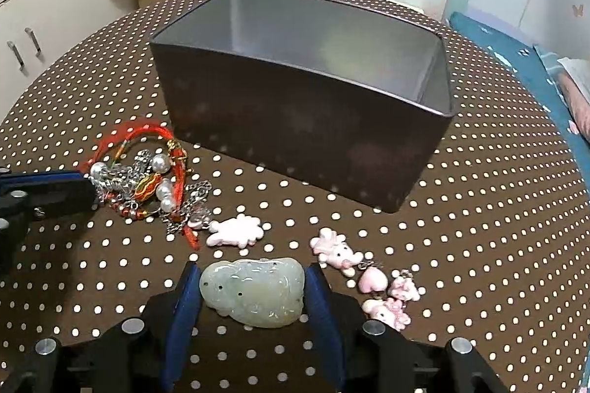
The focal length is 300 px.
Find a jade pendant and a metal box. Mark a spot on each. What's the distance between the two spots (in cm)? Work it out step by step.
Jade pendant: pixel (253, 300), depth ≈ 11.5 cm
Metal box: pixel (302, 111), depth ≈ 12.5 cm
Difference across the image ≈ 8.0 cm
Depth difference = 12.5 - 11.5 = 1.0 cm
Total distance = √(difference across the image² + depth difference²) = √(8.0² + 1.0²) = 8.1 cm
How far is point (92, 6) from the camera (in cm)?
77.0
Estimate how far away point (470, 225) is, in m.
0.141
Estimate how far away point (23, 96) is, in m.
0.231
